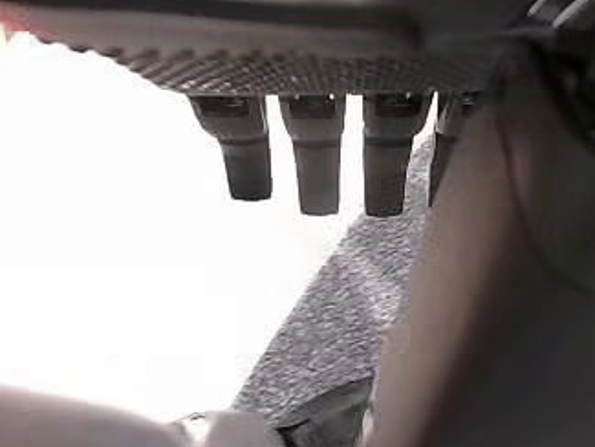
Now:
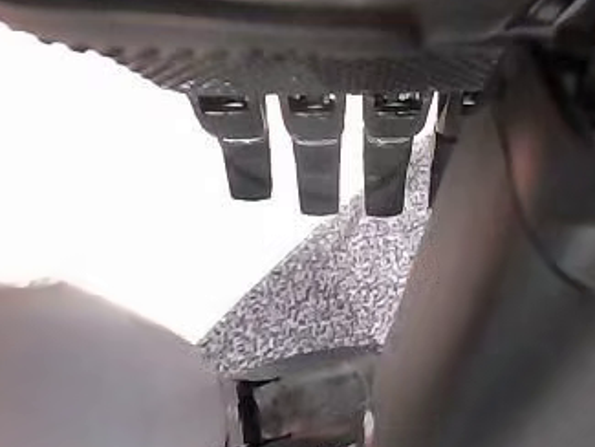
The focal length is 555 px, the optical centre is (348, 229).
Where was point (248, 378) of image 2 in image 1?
[282, 425]
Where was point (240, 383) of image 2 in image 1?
[278, 431]
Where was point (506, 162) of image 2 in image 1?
on the gripper
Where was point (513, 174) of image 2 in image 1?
on the gripper
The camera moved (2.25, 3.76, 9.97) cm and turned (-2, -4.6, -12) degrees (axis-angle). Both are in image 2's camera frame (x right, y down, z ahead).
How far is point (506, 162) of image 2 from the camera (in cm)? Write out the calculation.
In image 1: it moves with the camera, so can't triangulate
Depth by eye ≈ 6.5 cm
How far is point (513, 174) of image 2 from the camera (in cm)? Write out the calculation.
In image 1: it moves with the camera, so can't triangulate
Depth by eye ≈ 6.3 cm
